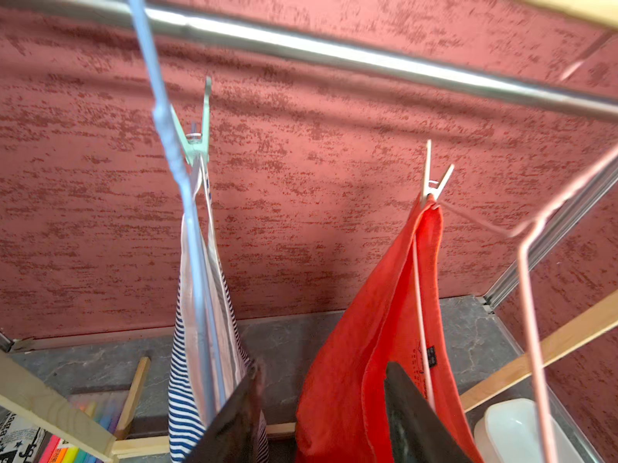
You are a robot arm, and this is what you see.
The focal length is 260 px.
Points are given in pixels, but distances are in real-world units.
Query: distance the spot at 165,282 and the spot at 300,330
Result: About 30.2 centimeters, straight-line.
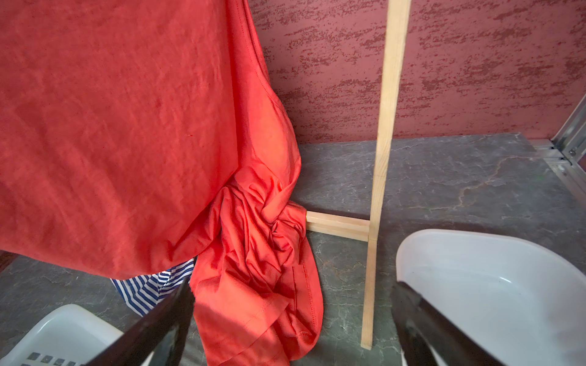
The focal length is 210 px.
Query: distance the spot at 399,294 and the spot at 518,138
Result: About 51.5 centimeters, straight-line.
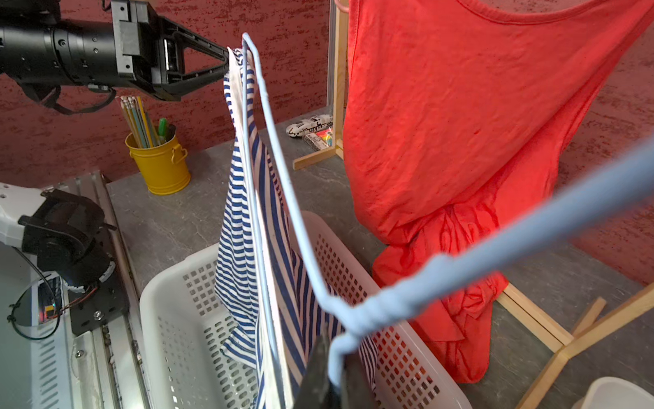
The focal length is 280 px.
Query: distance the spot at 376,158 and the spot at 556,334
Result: About 36.4 centimeters, straight-line.
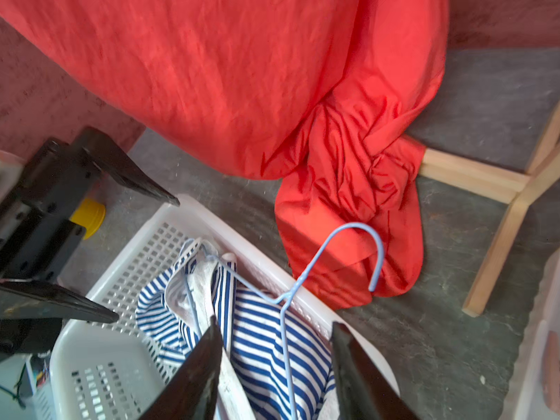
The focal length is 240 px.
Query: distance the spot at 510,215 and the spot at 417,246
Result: About 9.4 centimeters, straight-line.
